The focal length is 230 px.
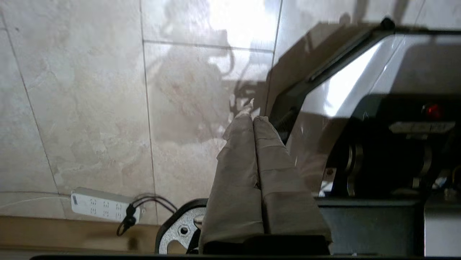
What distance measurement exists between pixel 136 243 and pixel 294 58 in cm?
80.1

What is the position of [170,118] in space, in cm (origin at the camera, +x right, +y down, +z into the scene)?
(-17.3, -3.6, 68.0)

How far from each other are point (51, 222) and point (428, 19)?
1314mm

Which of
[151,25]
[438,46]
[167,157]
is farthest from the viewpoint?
[167,157]

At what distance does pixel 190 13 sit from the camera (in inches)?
22.10

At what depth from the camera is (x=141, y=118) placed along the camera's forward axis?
2.234 feet

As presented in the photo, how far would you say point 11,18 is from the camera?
1.873ft

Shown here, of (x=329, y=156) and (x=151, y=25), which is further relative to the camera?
(x=151, y=25)

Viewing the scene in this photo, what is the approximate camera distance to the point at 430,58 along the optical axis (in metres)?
0.361

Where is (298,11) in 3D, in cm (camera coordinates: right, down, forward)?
(16.3, -28.3, 55.6)

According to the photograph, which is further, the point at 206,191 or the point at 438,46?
the point at 206,191

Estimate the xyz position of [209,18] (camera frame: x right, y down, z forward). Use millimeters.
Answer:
(-50, -270, 566)

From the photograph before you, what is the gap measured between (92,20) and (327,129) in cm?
59.6

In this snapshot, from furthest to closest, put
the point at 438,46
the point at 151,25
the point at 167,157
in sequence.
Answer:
the point at 167,157 > the point at 151,25 > the point at 438,46

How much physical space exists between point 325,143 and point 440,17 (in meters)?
0.464

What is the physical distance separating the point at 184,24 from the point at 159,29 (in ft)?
0.211

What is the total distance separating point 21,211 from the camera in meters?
0.838

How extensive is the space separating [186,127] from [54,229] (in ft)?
2.098

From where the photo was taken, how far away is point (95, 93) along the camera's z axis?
651mm

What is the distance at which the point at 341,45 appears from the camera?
58.7 cm

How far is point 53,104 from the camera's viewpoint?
668 millimetres

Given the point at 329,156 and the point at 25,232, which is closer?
the point at 329,156

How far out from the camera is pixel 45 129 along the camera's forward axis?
0.703m
